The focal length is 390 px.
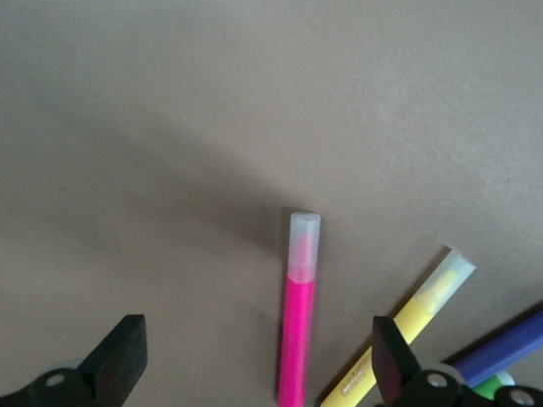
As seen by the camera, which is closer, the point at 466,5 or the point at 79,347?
the point at 466,5

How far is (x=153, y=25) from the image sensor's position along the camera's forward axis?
0.179 m

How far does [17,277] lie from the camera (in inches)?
8.77

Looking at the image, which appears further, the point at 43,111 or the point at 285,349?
the point at 285,349

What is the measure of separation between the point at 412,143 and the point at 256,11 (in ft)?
0.323

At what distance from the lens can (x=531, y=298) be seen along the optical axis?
0.213m

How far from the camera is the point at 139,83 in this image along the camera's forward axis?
18.7 centimetres

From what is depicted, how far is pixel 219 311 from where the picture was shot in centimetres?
22.4

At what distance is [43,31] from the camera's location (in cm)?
18.2

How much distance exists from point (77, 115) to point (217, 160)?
7.3 centimetres

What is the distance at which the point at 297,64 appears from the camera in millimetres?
181

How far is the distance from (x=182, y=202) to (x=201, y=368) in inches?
4.19

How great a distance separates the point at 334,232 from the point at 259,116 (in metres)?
0.073

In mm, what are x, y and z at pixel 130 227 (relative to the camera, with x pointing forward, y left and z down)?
(211, 76, 13)

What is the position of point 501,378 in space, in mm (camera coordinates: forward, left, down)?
(217, -132, 101)

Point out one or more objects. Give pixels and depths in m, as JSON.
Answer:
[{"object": "slim magenta-pink marker", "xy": [297, 335], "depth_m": 0.217}]

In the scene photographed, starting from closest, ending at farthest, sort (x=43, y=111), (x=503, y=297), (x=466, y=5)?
(x=466, y=5) → (x=43, y=111) → (x=503, y=297)

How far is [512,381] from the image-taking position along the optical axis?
21.9cm
